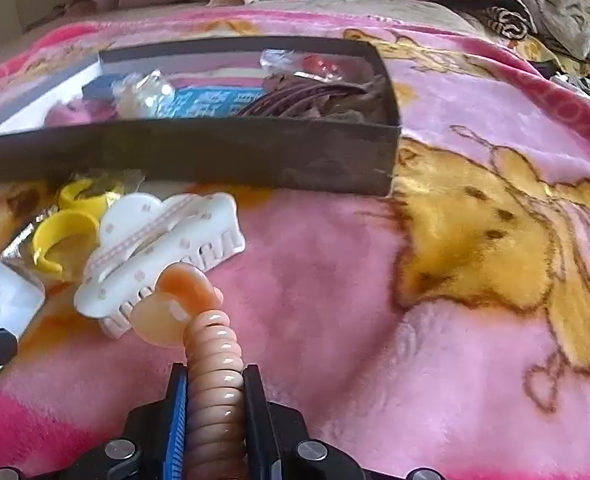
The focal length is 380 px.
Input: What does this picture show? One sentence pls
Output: A close view over a gripper of an open box and some small items lying on a colourful, soft-looking blanket.
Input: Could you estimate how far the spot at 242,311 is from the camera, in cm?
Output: 14.7 cm
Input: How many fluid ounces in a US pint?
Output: 16 fluid ounces
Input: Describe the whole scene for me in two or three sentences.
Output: A dark-sided open box full of small odds and ends sits on a pink and yellow patterned blanket. In front of it are a white plastic item, something with yellow rings and a few other small things. Black gripper parts and a ribbed, peach-coloured object show at the bottom edge.
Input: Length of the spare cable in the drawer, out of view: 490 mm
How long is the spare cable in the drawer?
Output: 490 mm
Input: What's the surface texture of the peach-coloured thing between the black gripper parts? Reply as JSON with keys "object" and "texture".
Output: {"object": "peach-coloured thing", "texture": "ribbed"}
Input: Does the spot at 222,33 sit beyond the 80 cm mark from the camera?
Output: No
